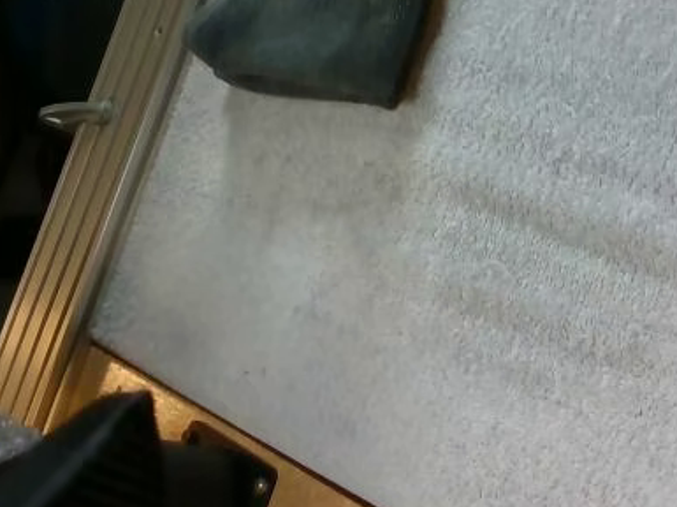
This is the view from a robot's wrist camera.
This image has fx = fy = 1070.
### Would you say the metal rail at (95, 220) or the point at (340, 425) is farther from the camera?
The metal rail at (95, 220) is the farther one.

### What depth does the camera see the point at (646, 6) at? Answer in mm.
Its depth is about 442mm.

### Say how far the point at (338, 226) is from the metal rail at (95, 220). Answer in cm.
Looks like 24.1cm.

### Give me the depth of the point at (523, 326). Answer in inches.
About 18.2in.

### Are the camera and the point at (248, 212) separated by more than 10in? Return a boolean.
true

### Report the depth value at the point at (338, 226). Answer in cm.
That's 57.1cm.

